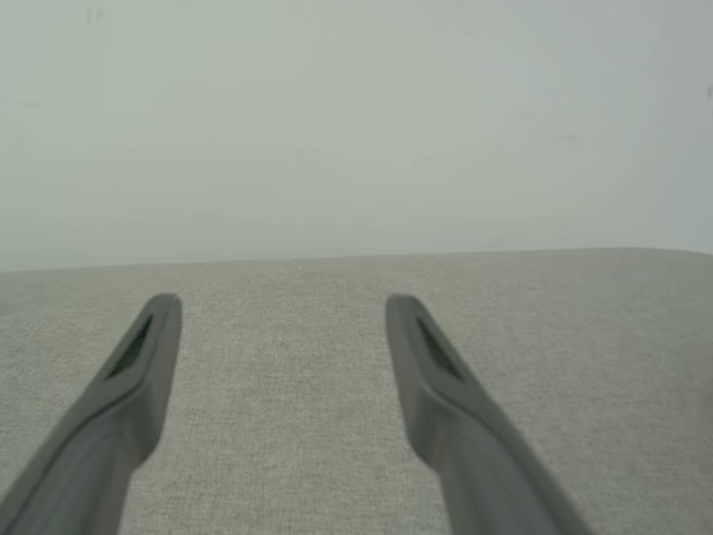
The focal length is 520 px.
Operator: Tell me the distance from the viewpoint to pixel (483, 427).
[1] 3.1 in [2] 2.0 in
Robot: 1
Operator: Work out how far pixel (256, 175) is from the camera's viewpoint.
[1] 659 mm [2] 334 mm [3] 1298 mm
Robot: 1
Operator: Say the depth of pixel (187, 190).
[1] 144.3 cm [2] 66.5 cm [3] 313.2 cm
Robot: 2
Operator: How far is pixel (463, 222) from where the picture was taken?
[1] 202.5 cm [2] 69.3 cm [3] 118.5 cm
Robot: 2
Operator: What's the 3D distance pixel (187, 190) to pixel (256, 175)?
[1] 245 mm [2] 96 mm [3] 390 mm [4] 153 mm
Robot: 2
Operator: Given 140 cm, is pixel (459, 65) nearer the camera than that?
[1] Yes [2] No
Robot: 1
